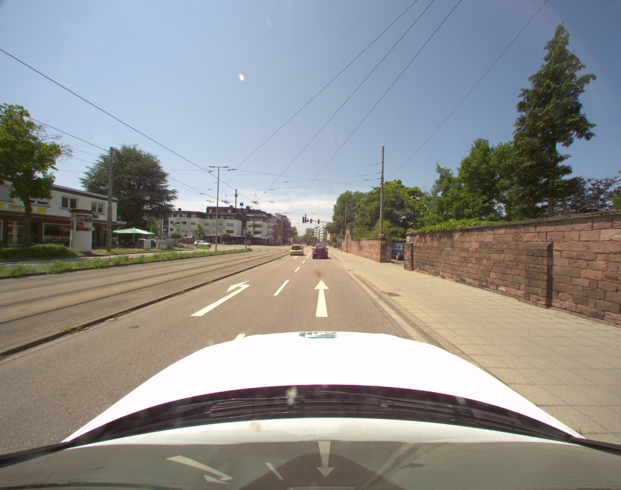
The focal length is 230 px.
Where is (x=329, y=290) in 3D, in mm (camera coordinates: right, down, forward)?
(454, 1475, 7400)

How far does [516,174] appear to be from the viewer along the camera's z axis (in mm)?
11797

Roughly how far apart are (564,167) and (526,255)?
840 cm

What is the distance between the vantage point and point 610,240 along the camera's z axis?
402 cm

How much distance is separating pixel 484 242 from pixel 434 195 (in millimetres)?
35601

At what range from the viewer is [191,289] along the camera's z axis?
7884 millimetres

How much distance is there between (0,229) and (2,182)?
390 inches

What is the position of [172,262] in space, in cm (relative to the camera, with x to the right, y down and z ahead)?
(-1021, 133, 1662)

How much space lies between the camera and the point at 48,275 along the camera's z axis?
937cm

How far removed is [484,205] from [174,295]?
35.1 m

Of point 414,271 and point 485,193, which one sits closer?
point 414,271

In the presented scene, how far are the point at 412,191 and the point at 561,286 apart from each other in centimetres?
4468

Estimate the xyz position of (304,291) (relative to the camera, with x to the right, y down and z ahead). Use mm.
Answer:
(-337, 1514, 7421)

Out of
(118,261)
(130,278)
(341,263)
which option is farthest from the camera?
(341,263)

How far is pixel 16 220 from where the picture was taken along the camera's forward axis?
23441mm

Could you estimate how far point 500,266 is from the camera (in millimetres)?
6472

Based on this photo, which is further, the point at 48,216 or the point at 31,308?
the point at 48,216

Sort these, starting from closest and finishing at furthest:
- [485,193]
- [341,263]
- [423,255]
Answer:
[423,255] < [341,263] < [485,193]

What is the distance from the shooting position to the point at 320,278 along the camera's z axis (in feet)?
33.3

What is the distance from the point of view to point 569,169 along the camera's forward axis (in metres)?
10.3

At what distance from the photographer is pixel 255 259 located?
21.5 metres

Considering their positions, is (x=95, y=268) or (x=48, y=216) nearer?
(x=95, y=268)

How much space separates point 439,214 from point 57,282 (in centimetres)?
4003
